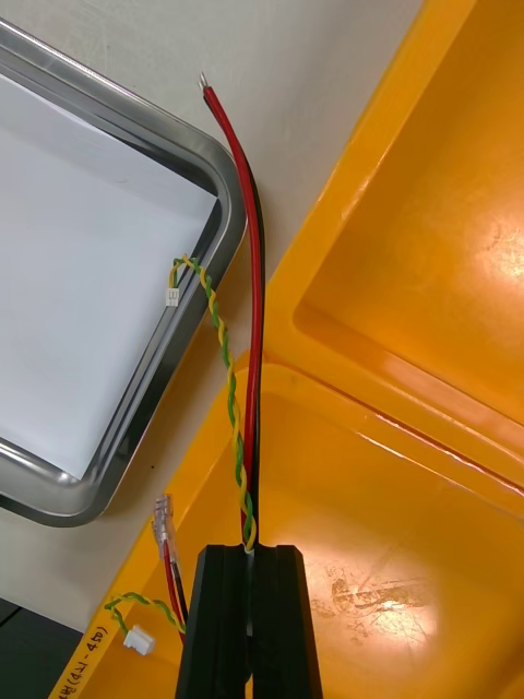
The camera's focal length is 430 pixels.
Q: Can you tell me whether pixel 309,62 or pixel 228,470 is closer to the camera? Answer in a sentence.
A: Looking at pixel 309,62 and pixel 228,470, the camera sits closer to pixel 309,62.
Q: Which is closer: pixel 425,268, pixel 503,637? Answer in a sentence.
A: Of pixel 425,268 and pixel 503,637, the one in front from the camera's view is pixel 425,268.
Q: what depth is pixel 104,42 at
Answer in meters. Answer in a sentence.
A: The scene depth at pixel 104,42 is 0.225 m.
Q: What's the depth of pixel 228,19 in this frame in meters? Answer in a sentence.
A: The estimated depth of pixel 228,19 from the camera is 0.219 m.
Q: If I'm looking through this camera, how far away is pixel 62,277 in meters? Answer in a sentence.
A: Relative to the camera, pixel 62,277 sits at a depth of 0.259 m.
